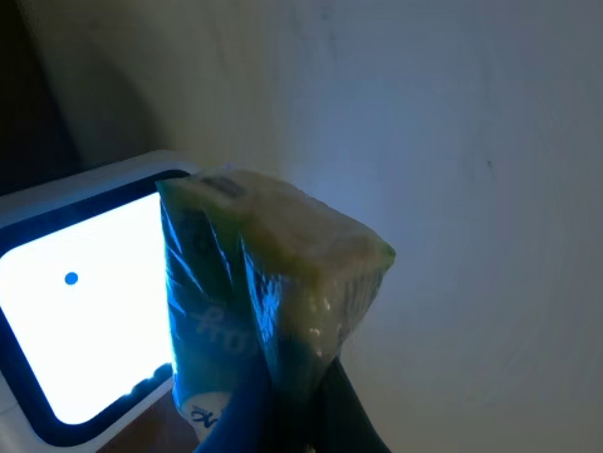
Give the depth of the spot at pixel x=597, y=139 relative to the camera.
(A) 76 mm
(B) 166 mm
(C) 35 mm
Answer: (B)
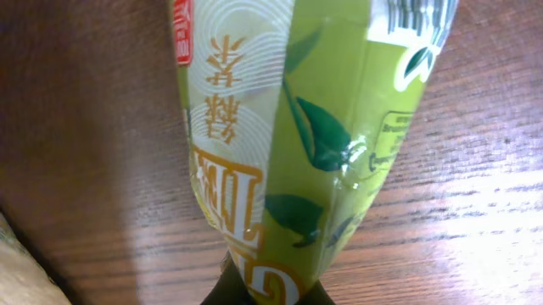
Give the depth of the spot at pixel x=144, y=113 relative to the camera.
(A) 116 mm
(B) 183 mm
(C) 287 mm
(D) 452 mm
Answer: (A)
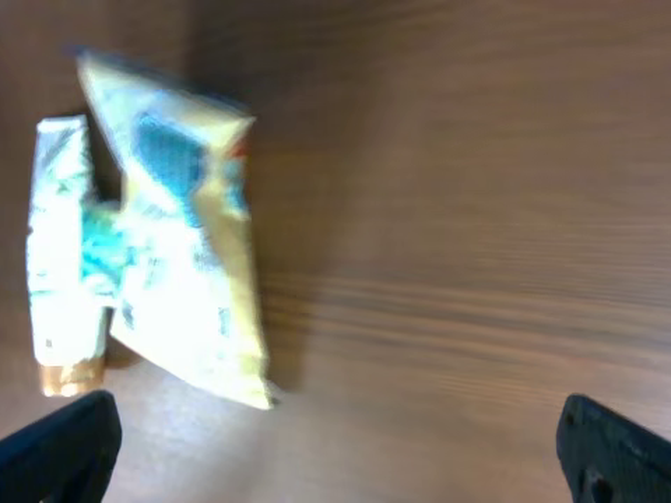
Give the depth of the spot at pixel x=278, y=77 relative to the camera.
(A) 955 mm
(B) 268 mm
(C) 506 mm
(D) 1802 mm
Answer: (B)
